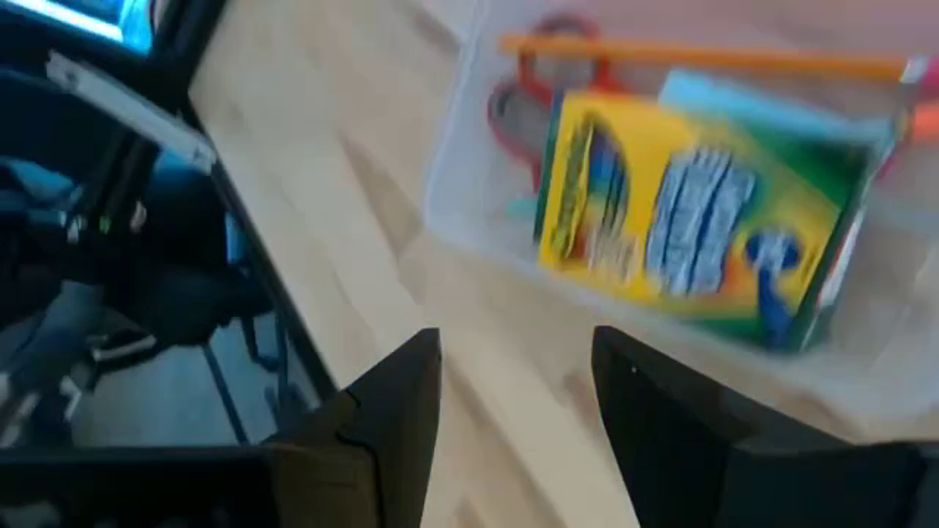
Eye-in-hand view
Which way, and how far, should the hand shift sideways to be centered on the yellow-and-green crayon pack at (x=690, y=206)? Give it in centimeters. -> Maybe 6.3 cm right.
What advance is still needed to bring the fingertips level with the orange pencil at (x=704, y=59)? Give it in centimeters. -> Roughly 12.7 cm.
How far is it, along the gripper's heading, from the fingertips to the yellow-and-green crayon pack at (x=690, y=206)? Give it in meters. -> About 0.066 m along the axis.
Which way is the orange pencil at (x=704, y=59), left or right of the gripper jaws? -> Right.
